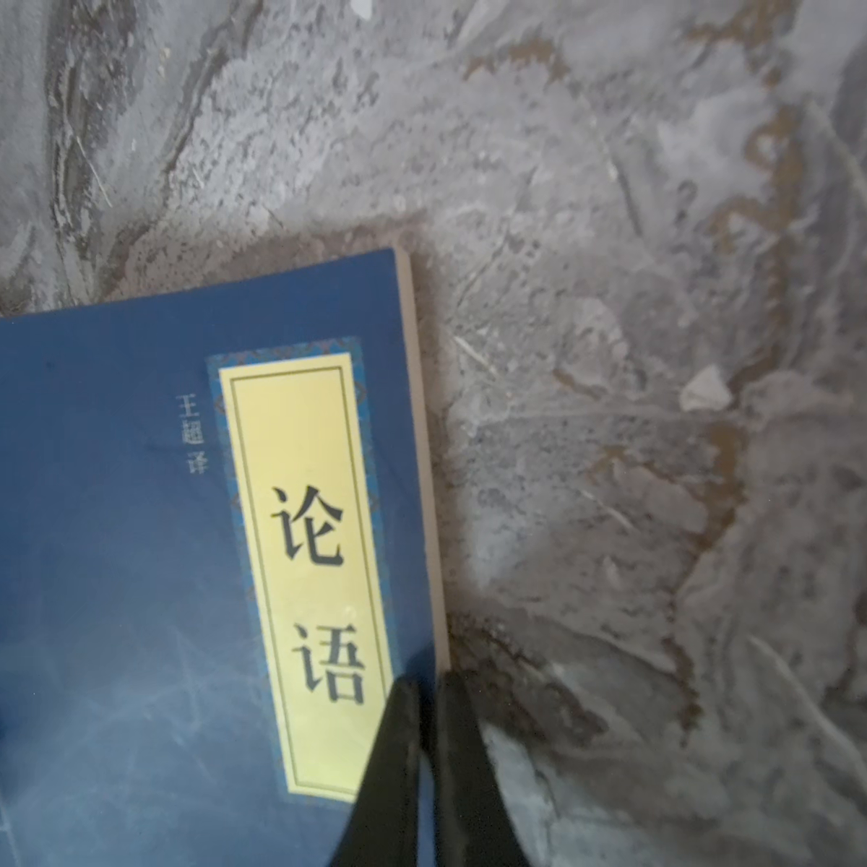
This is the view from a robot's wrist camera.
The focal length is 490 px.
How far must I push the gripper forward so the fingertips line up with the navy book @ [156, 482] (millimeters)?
24 millimeters
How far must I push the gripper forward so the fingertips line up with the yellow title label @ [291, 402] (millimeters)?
20 millimeters
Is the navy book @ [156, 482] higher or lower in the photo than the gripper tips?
higher
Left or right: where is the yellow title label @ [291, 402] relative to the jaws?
left
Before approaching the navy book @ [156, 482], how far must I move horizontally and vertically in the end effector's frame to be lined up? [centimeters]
left by 5.9 centimeters, then up by 3.2 centimeters
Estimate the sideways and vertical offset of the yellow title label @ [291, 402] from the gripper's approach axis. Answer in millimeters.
left by 27 millimeters, then up by 52 millimeters
